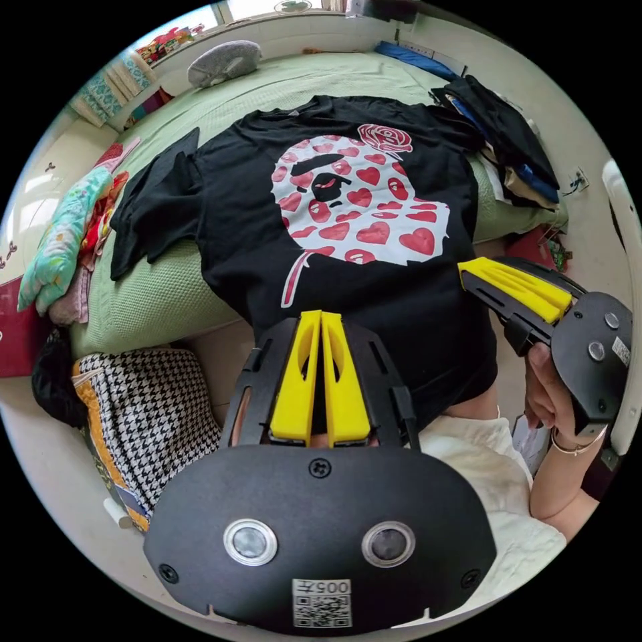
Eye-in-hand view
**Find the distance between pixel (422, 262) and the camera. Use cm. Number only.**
19.6

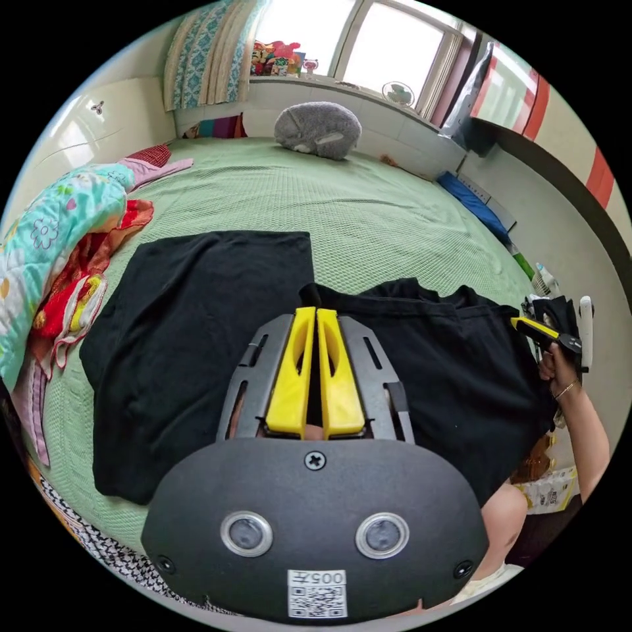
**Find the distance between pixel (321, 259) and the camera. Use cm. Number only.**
27.1

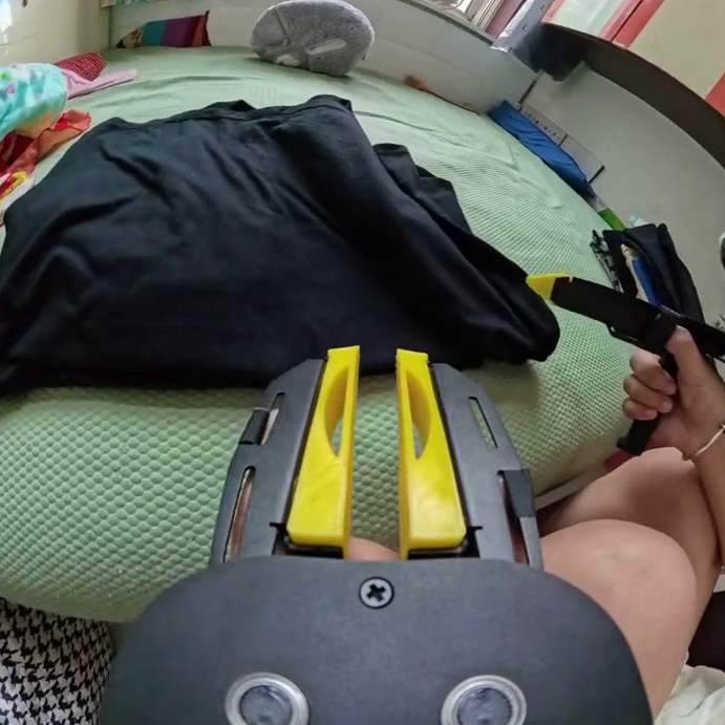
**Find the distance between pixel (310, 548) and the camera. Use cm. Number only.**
6.3

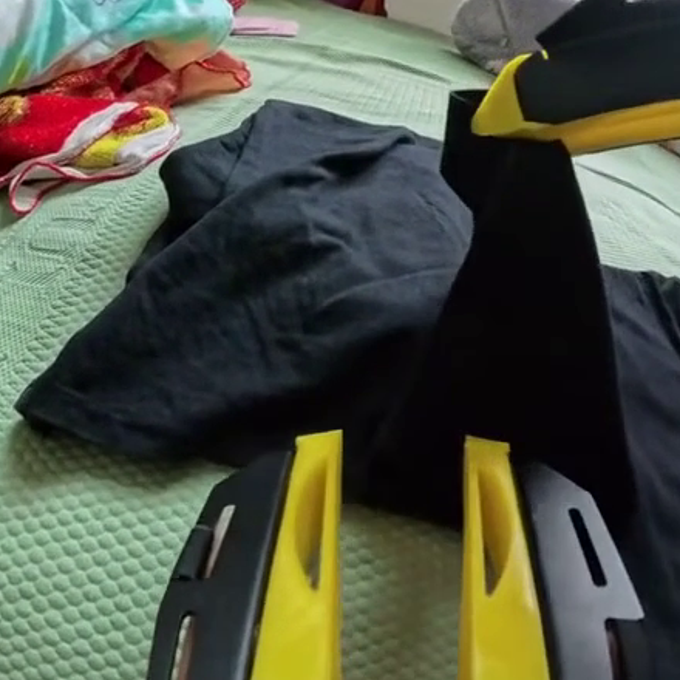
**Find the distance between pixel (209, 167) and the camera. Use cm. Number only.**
26.3

